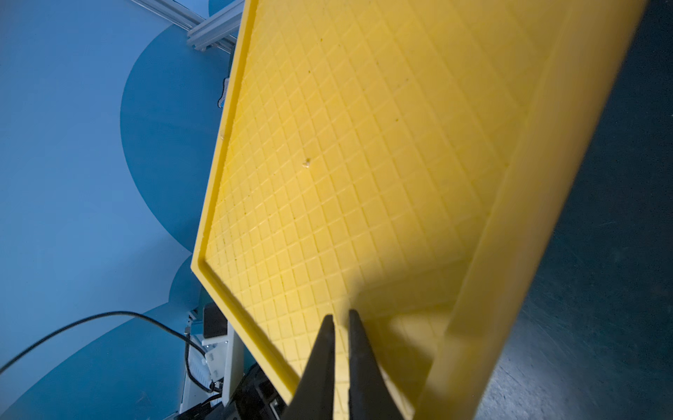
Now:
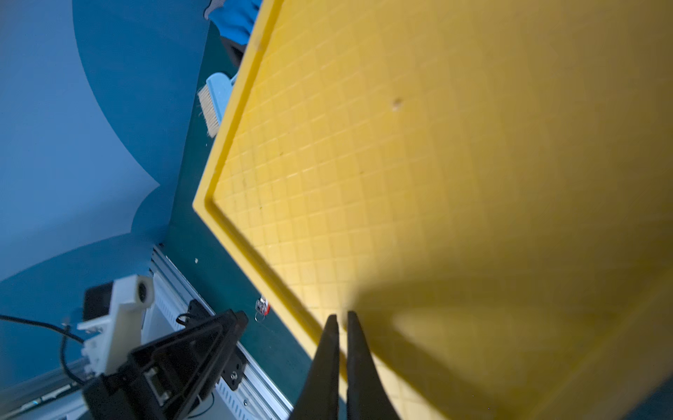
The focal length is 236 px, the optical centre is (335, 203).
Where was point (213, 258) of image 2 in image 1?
hidden
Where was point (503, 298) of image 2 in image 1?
[392, 289]
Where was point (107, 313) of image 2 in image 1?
moved
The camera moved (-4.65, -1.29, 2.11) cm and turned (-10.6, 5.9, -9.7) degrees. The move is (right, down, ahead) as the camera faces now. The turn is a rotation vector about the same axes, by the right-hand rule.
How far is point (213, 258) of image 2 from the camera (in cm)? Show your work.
Match in image 1: hidden, so can't triangulate
Depth ≈ 52.2 cm
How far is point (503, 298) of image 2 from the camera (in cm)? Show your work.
Match in image 1: (392, 289)
Lens distortion: small
With the camera's turn undone = (392, 289) rotated by (10.6, -5.9, 9.7) degrees = (354, 247)
Shift in x = 354 − 503 = -149 px
Pixels from centre = 354 − 335 = 19 px
Depth = (focal length × move right − pixels from centre × move ahead) ÷ shift = (236 × (-4.65) − 19 × 2.11) ÷ (-149) = (-1097.4 − 40.09) ÷ (-149) = -1137.49 ÷ (-149) = 7.6 cm
